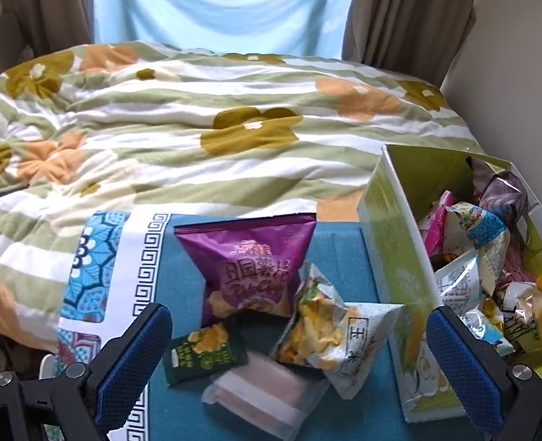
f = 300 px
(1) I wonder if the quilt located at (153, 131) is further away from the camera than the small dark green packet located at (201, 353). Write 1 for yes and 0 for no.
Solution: 1
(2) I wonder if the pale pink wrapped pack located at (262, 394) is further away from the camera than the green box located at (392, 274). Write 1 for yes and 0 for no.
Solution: 0
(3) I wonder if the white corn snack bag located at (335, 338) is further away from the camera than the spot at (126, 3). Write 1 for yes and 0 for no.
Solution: 0
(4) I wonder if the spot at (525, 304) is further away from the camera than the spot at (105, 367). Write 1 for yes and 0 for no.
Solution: 1
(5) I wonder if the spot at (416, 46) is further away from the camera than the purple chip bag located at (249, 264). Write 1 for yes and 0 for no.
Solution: 1
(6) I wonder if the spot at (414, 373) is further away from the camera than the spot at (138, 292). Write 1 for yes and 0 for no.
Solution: 0
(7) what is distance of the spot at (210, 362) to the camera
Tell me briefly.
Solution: The depth at the spot at (210, 362) is 281mm.
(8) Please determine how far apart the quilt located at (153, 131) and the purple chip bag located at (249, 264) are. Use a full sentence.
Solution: Measured in 3D, the distance from the quilt located at (153, 131) to the purple chip bag located at (249, 264) is 692mm.
